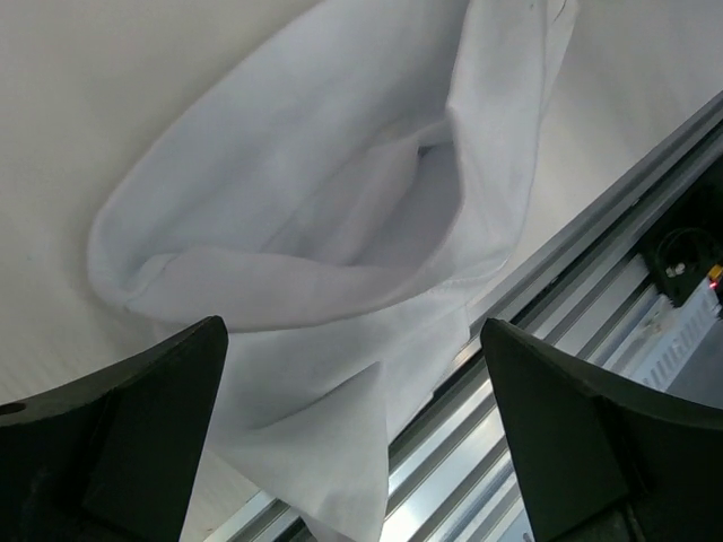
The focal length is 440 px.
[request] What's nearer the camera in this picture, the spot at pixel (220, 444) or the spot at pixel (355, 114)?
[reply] the spot at pixel (220, 444)
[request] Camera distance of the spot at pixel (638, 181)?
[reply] approximately 38.9 centimeters
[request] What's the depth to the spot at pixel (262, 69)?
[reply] approximately 19.7 centimeters
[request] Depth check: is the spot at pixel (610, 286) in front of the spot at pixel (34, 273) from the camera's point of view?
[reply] no
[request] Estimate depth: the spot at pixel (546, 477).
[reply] approximately 10.4 centimeters
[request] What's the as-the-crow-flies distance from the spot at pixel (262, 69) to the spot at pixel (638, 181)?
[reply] approximately 34.9 centimeters
